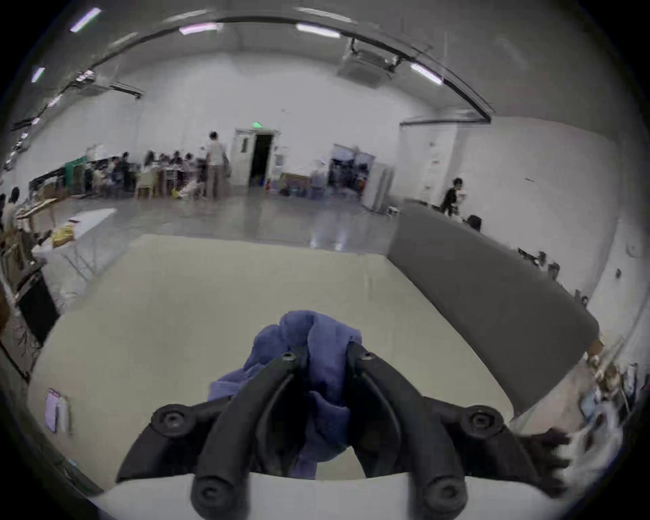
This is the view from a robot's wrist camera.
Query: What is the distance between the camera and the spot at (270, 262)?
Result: 108.3 cm
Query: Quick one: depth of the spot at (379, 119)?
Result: 551.6 cm
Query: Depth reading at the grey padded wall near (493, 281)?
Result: 68.1 cm
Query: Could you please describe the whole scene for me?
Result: This is a wide fisheye view of a large indoor hall with white walls, a shiny floor and bright ceiling lights. A dark gripper is in the foreground over a pale flat surface, with a tall grey panel on the right. Several people are gathered in the background, many of them near tables on the left.
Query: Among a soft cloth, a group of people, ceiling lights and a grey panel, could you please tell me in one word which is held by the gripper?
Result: Cloth
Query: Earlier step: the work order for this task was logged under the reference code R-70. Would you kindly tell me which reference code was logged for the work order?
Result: The work order was logged under the reference code R-70.
